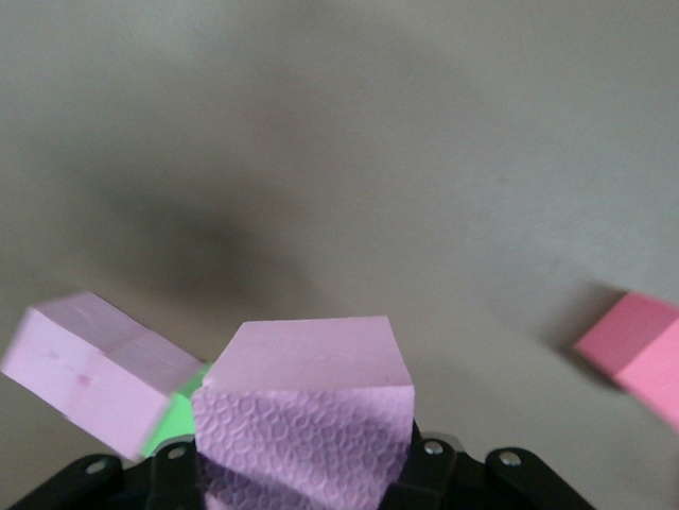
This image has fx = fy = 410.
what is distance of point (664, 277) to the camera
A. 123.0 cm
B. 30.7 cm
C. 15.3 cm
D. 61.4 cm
B
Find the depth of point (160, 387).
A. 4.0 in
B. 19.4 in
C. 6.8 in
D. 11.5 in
D
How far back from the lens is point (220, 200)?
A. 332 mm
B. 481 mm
A
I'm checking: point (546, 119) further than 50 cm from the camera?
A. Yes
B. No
B
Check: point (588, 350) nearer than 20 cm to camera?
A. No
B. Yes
A
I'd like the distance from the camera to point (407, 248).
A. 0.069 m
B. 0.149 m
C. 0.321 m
C
